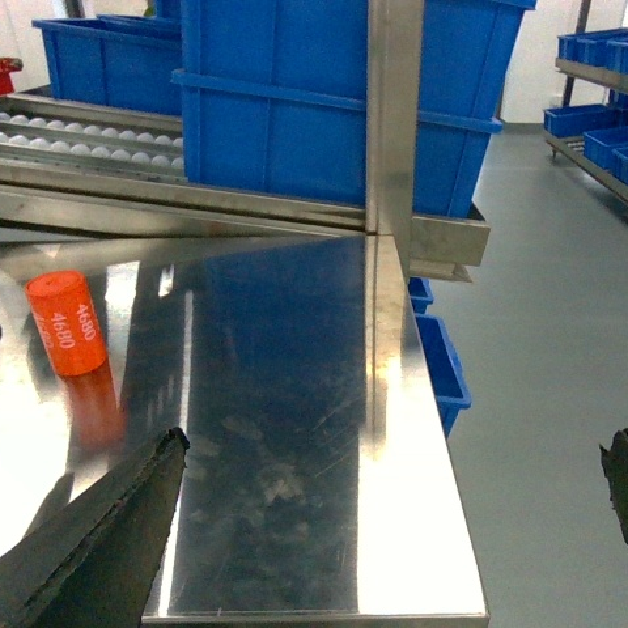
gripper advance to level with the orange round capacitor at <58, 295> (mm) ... 299
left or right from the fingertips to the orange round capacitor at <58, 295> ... left
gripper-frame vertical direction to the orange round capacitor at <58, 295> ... down
